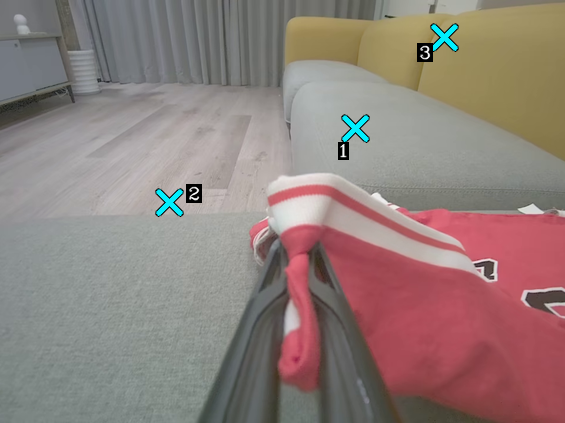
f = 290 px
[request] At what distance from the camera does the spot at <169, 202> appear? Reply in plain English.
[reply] I'd estimate 1070 mm.
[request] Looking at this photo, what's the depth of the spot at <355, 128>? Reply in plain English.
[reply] 665 mm or so.
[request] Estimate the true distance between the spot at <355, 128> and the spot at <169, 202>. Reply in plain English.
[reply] Estimated: 724 mm.
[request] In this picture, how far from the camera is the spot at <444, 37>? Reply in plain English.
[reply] I'd estimate 1200 mm.
